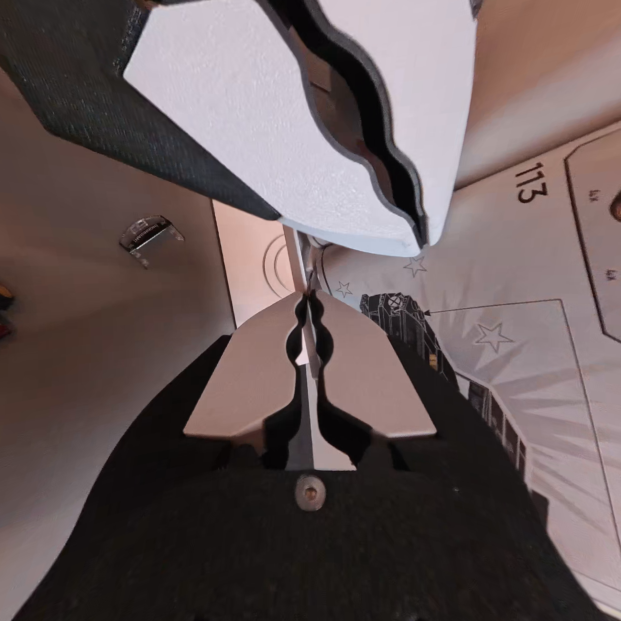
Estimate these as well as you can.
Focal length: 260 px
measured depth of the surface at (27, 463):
21.5 centimetres
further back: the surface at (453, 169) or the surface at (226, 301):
The surface at (226, 301)
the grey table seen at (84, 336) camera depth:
23.5 centimetres
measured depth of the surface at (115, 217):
25.0 centimetres
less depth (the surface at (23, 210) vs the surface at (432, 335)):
The surface at (432, 335)
